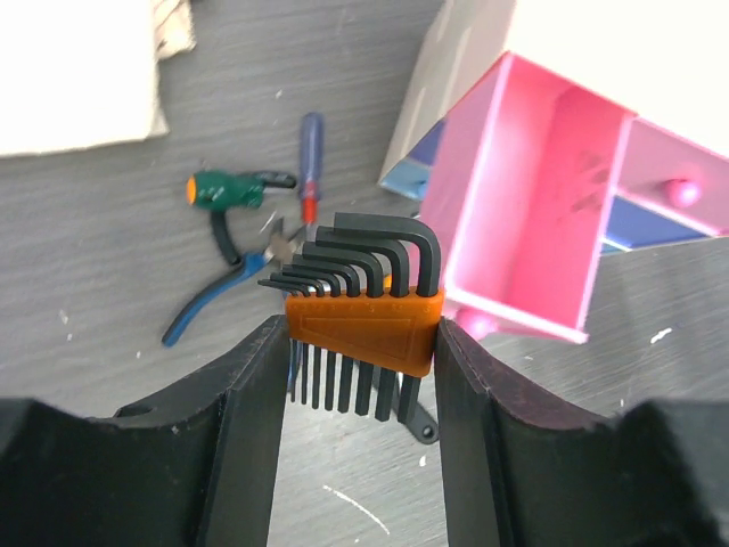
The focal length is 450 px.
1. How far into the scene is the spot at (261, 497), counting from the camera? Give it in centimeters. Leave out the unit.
10.2
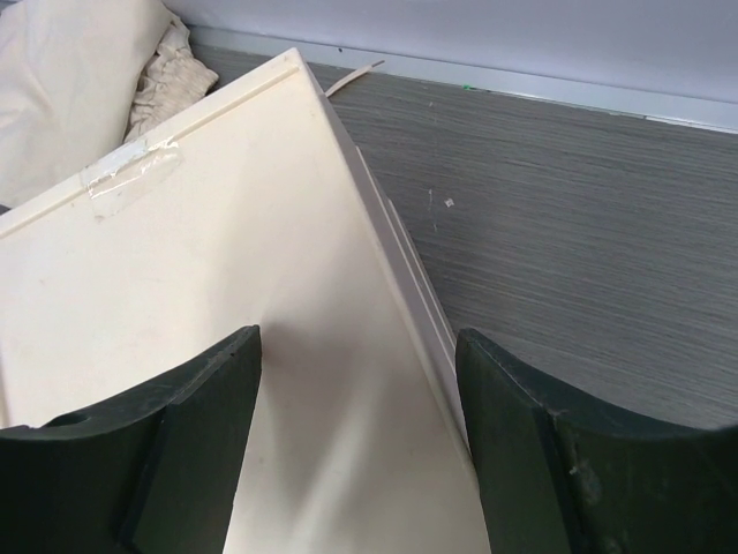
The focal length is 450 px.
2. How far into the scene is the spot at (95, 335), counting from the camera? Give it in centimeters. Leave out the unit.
17.1
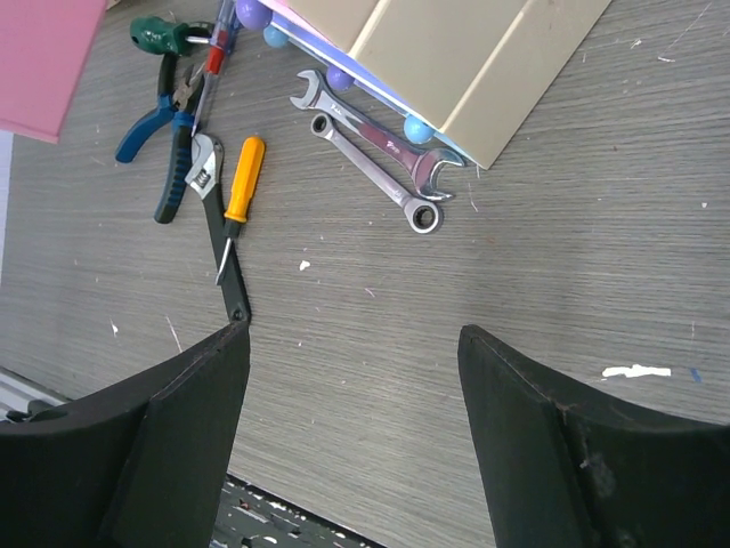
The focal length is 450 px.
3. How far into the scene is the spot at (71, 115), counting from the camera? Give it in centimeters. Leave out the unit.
57.7
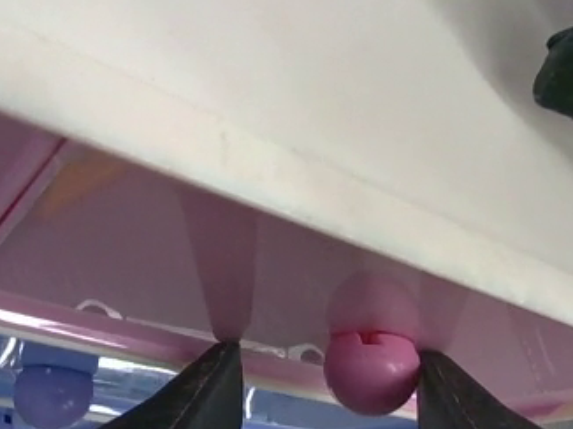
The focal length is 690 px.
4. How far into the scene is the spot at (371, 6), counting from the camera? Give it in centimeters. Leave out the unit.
11.3
